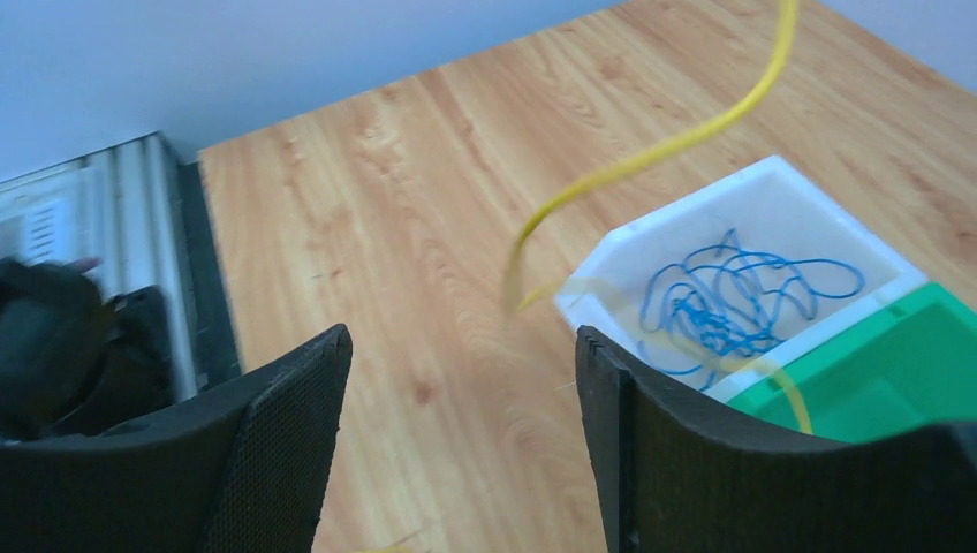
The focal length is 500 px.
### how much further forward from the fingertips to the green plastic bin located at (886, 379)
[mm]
77 mm

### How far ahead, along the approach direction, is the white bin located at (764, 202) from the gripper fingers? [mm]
186 mm

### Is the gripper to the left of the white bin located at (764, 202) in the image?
yes

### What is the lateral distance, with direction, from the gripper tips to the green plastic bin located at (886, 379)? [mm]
right by 274 mm

